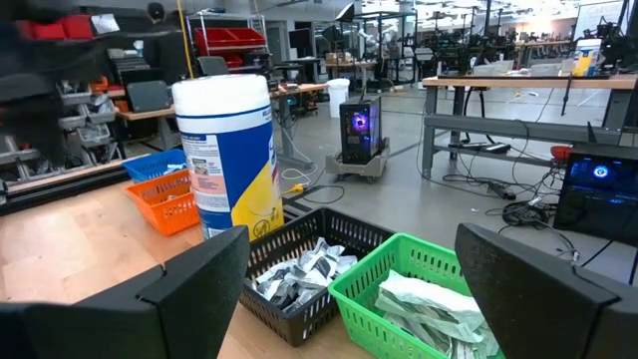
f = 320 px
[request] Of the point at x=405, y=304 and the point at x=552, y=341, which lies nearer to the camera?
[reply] The point at x=552, y=341
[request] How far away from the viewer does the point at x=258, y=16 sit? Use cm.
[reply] 433 cm
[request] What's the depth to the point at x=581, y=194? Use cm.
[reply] 174 cm
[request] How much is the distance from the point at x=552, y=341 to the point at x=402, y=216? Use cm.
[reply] 219 cm
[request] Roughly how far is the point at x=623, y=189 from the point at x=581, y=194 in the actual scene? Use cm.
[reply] 17 cm
